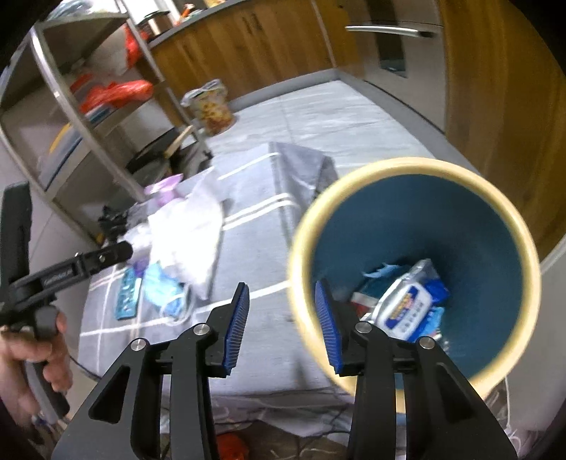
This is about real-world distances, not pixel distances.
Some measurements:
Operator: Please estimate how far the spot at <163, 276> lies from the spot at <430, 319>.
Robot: 39.9 cm.
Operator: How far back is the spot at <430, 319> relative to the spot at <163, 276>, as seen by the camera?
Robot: 4.0 cm.
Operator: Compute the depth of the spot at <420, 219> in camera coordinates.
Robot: 26.1 cm.
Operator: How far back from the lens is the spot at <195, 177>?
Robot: 42.9 cm.
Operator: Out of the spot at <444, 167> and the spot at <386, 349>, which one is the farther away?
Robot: The spot at <444, 167>.
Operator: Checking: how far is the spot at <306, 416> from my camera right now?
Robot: 28.5 cm.
